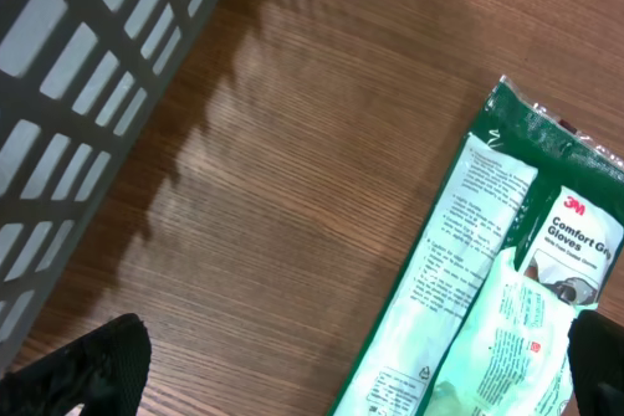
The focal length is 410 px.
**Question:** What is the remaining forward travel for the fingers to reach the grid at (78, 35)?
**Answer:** 2.9 inches

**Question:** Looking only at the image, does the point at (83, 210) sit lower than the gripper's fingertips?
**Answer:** No

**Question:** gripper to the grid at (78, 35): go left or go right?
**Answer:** Left

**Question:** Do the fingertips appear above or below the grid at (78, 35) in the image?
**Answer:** Below

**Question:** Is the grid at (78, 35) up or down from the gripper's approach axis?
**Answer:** Up

